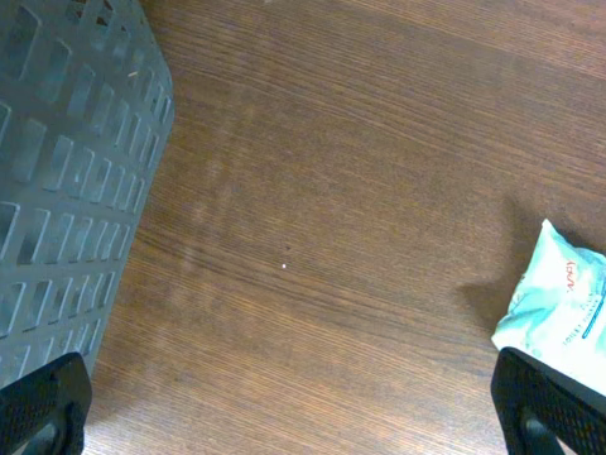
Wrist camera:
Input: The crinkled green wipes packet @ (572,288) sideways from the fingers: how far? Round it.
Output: It comes to 21 cm right.
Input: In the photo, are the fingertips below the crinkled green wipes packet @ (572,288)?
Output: Yes.
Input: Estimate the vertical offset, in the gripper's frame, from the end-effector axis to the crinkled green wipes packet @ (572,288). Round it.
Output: It's 10 cm down in the gripper's frame.
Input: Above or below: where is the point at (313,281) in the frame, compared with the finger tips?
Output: In the frame, the point at (313,281) is above the finger tips.
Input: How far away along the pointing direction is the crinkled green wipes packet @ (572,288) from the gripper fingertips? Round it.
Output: Approximately 18 cm.
